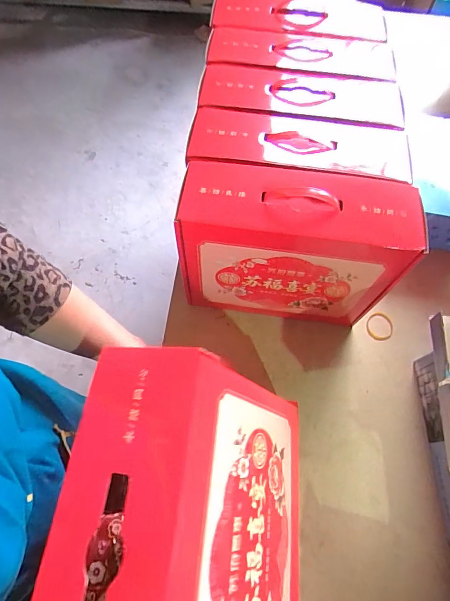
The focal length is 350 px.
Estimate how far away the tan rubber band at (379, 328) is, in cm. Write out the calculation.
Opposite edges: (379, 312), (379, 341)
Actual span ≈ 5.9 cm
Span in pixels = 341 − 312 = 29 px
Depth = focal length × actual span ÷ span in pixels = 350 × 5.9 ÷ 29 = 71.2 cm
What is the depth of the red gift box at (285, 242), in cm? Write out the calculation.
Opposite edges: (173, 224), (426, 253)
Actual span ≈ 43.9 cm
Span in pixels = √((426 − 173)² + (253 − 224)²) = 255 px
Depth = focal length × actual span ÷ span in pixels = 350 × 43.9 ÷ 255 = 60.3 cm
